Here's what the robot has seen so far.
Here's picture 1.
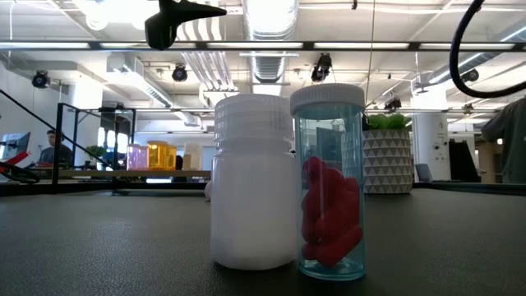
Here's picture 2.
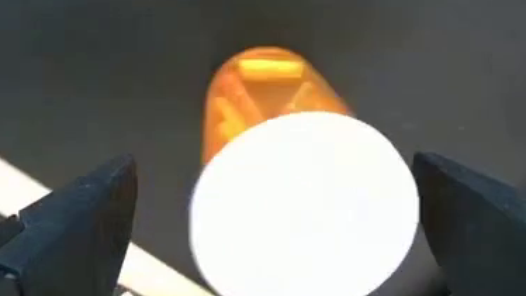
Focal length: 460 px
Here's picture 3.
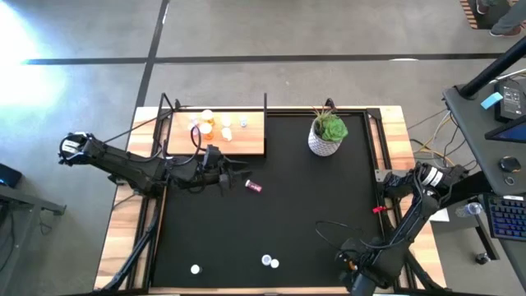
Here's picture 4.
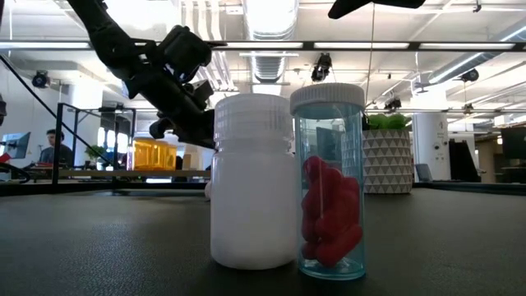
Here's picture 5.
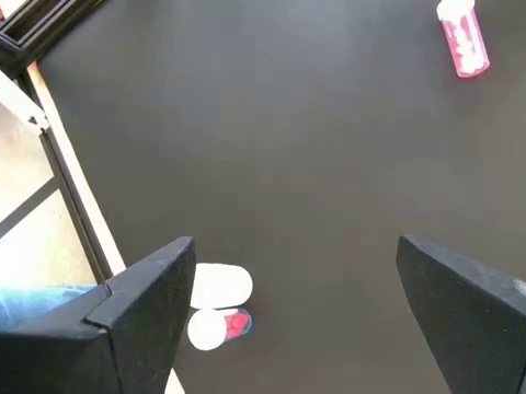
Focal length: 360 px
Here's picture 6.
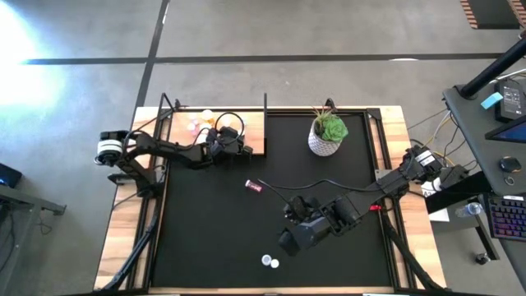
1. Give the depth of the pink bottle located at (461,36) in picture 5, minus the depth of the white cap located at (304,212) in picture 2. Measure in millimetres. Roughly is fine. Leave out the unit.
179
